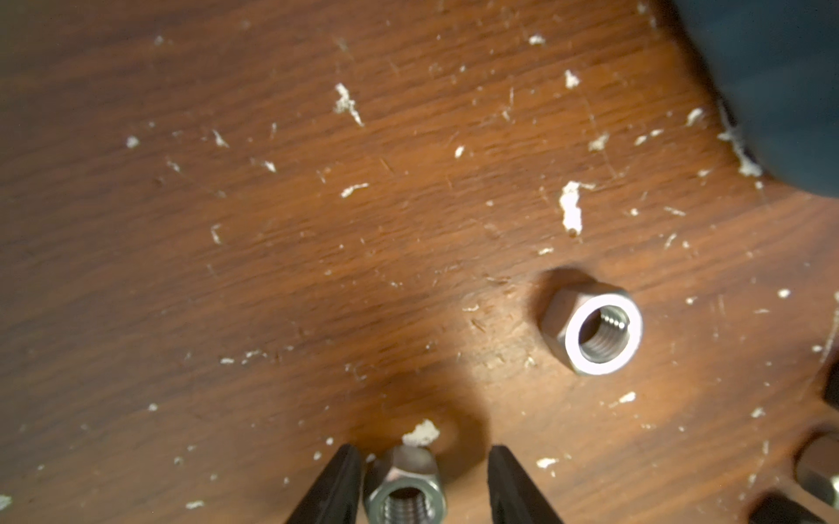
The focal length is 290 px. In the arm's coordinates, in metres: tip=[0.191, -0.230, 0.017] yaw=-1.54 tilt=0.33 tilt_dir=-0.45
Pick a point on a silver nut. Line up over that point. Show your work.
Silver nut: pixel (406, 492)
Spot straight below the gripper: (420, 452)
Error right in the image ≈ -0.004 m
Error up in the image ≈ -0.014 m
Image right, in the arm's axes = (cos(yaw), sin(yaw)) = (cos(-1.54), sin(-1.54)) = (0.031, -1.000)
Image up, in the arm's axes = (-sin(yaw), cos(yaw)) = (1.000, 0.031)
Move = error right × image right + error up × image up = -0.004 × (0.031, -1.000) + (-0.014) × (1.000, 0.031) = (-0.014, 0.004) m
New position = tip + move = (0.191, -0.230) + (-0.014, 0.004) = (0.177, -0.226) m
Length of the move = √((-0.014)² + 0.004²) = 0.015 m
Lined up before the move (within 0.02 m)? 0.015 < 0.02, so yes
